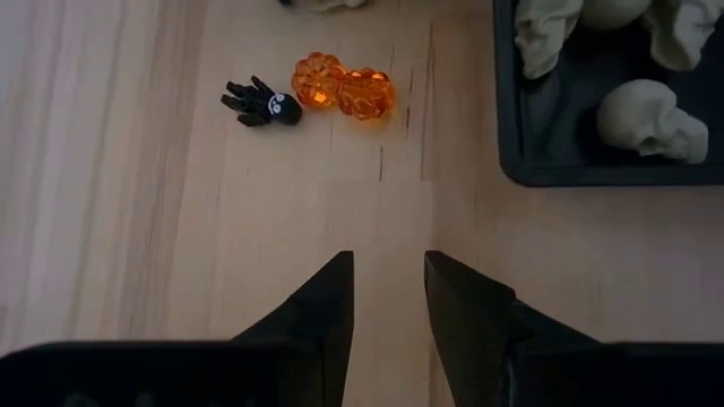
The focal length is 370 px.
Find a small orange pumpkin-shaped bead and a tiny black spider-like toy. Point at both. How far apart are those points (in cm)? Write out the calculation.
Small orange pumpkin-shaped bead: pixel (318, 75), depth ≈ 15.3 cm
Tiny black spider-like toy: pixel (263, 105), depth ≈ 15.4 cm
Gap across the image ≈ 2.7 cm
Depth gap = 15.4 - 15.3 = 0.1 cm
Distance = sqrt(gap across the image^2 + depth gap^2) = sqrt(2.7^2 + 0.1^2) = 2.7 cm
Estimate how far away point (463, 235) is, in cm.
13.9
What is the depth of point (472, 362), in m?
0.074
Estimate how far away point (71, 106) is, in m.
0.187
